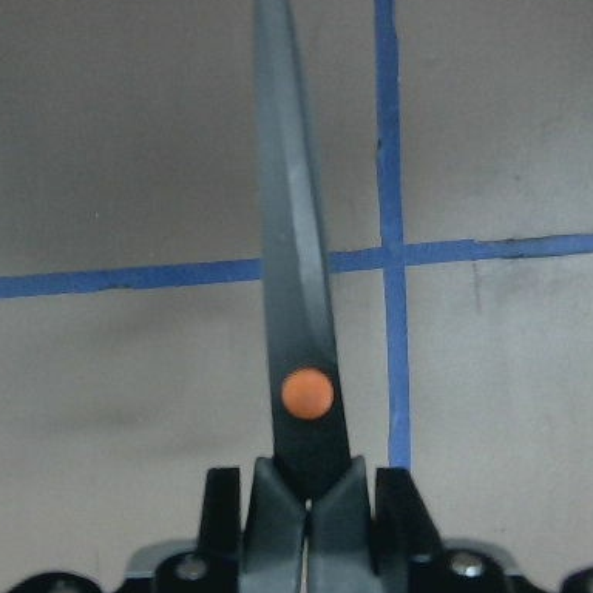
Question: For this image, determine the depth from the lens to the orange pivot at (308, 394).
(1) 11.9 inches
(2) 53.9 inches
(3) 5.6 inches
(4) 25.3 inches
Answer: (3)

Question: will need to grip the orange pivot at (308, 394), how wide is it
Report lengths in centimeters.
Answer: 1.0 centimeters

